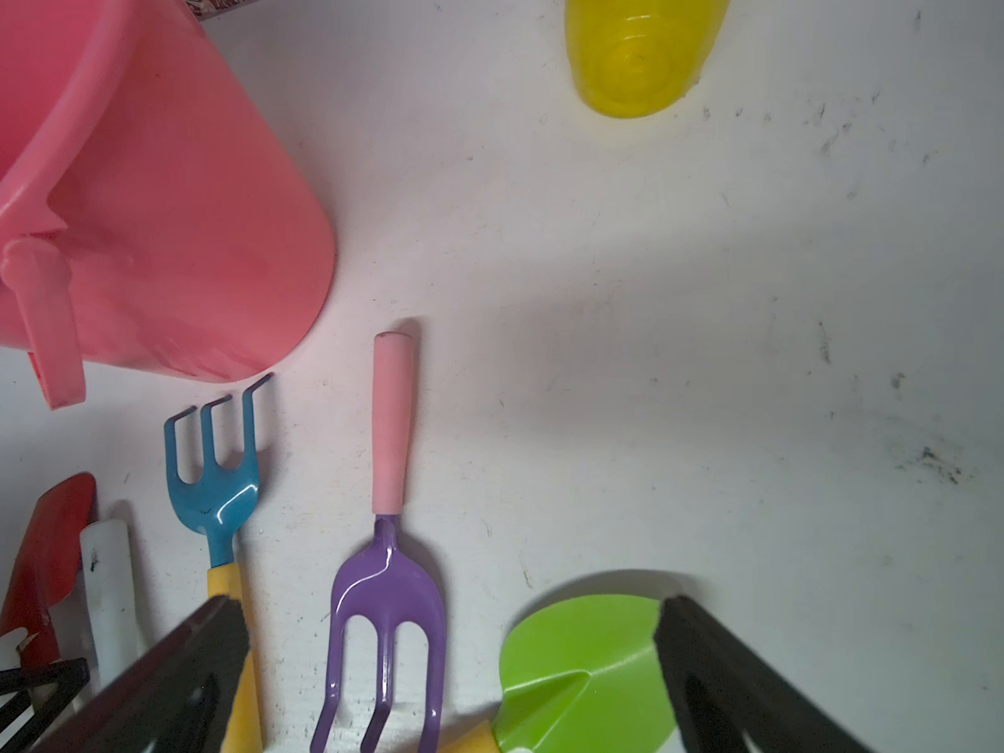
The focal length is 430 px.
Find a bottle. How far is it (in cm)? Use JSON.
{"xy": [640, 45], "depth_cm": 23.5}
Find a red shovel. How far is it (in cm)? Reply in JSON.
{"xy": [47, 563], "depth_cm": 28.5}
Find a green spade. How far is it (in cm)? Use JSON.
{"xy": [585, 703], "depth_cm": 20.9}
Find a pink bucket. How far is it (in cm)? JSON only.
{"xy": [81, 209], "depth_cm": 14.4}
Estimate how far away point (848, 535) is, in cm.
20.0
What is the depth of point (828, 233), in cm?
23.2
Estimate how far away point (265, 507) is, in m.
0.281
